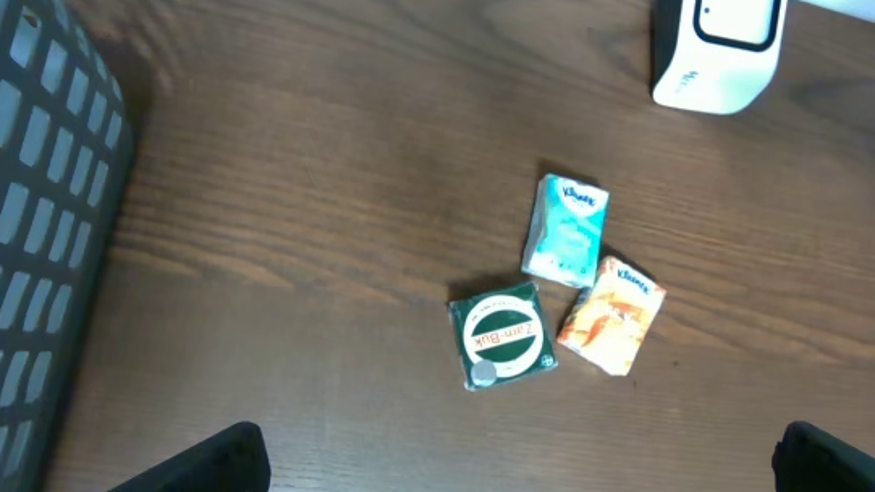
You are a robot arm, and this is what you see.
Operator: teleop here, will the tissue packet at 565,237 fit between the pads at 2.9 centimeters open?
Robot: no
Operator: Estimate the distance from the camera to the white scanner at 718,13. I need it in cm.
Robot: 40.0 centimeters
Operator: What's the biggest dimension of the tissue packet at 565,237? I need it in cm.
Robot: 7.6 centimeters
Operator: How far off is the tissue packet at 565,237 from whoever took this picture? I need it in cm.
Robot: 37.5 centimeters
